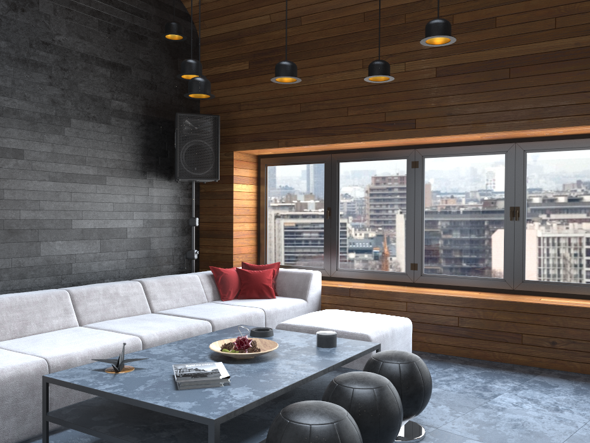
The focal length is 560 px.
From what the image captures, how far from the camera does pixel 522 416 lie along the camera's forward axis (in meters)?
3.45

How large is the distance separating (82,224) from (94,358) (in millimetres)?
2183

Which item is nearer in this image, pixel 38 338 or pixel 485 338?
pixel 38 338

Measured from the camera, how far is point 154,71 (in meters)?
5.97

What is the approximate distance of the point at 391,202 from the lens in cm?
579

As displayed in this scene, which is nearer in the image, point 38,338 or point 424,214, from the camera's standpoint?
point 38,338

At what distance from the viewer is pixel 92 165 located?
5.33 m

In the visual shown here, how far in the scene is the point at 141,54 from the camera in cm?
582

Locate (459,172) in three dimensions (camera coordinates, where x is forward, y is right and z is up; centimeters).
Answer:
(541, 159, 48)

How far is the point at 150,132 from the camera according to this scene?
5.93 meters

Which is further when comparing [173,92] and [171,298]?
[173,92]

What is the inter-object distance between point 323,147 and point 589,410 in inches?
135

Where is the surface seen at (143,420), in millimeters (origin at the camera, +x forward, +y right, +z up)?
(2718, -734, -963)

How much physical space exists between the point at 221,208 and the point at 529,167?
3.26 meters

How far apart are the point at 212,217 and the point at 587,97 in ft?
13.0

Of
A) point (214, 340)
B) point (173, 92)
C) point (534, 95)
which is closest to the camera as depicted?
point (214, 340)

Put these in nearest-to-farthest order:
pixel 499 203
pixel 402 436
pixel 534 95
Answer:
pixel 402 436
pixel 534 95
pixel 499 203

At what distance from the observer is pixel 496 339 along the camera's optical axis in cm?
477

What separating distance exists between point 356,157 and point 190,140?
1.75 m

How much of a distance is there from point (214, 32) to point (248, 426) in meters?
4.93

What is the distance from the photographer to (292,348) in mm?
3389

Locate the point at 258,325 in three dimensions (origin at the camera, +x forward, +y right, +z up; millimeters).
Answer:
(4746, -308, -879)

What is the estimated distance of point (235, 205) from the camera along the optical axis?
20.8ft
